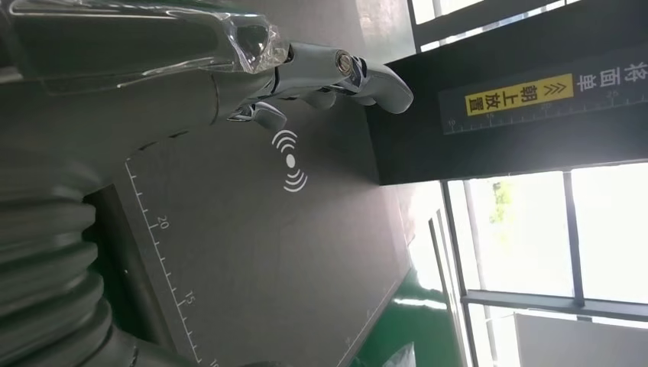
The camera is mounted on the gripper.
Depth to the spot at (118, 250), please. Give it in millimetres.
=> approximately 121 mm
